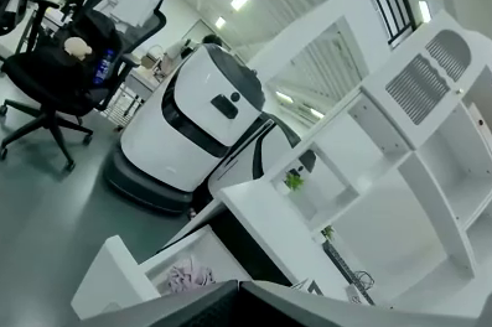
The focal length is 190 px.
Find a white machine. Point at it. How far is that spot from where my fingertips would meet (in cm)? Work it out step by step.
Where the fingertips would meet: at (246, 277), depth ≈ 11.0 cm
White machine: at (200, 112), depth ≈ 93.8 cm
Ahead = object depth − fingertip depth = 93.8 − 11.0 = 82.8 cm
Right of the fingertips ≈ -18.6 cm
Down from the fingertips ≈ -47.9 cm
Straight-line distance = √(ahead² + right² + down²) = √(82.8² + (-18.6)² + (-47.9)²) = 97.4 cm
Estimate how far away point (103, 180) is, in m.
1.01
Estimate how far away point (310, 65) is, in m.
3.07
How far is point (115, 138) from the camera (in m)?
1.38
